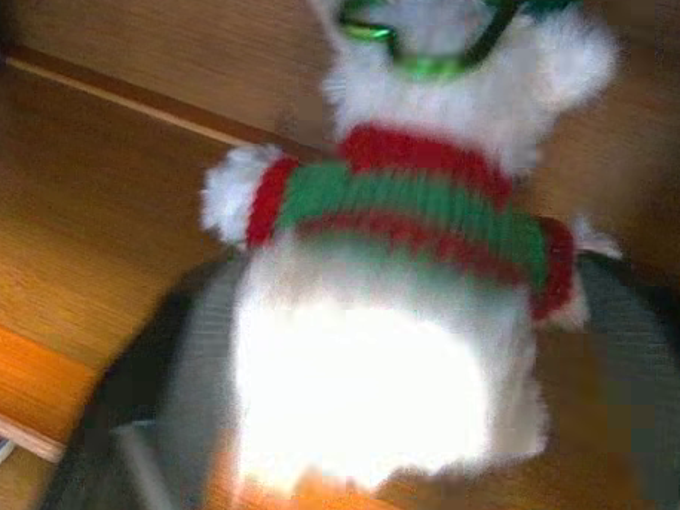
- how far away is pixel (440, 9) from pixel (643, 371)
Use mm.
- Around 111 millimetres
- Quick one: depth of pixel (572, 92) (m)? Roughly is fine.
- Around 0.16 metres
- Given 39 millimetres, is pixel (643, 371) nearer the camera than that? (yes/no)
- No
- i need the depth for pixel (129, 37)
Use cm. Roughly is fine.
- Around 28 centimetres
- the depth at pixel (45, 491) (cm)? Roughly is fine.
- Around 7 centimetres
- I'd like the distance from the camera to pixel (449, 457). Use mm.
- Around 112 millimetres
